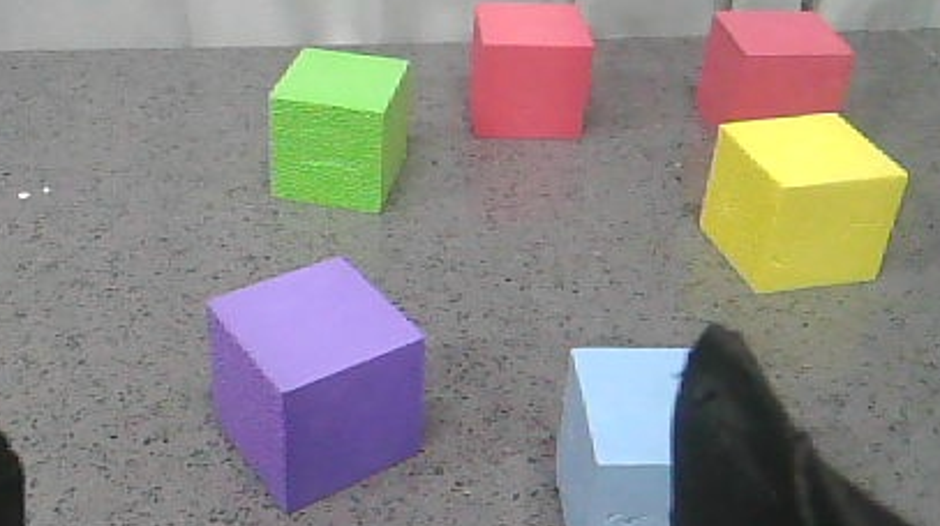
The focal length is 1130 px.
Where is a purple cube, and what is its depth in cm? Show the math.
Location: (315, 354)
Edges: (276, 278), (366, 475)
Size in pixels = sqrt((366 - 276)^2 + (475 - 278)^2) = 217 px
True size: about 8.1 cm
Distance = focal length * true size / size in pixels = 1130 * 8.1 / 217 = 42.2 cm
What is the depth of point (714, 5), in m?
0.777
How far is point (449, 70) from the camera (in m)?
0.729
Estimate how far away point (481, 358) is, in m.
0.490
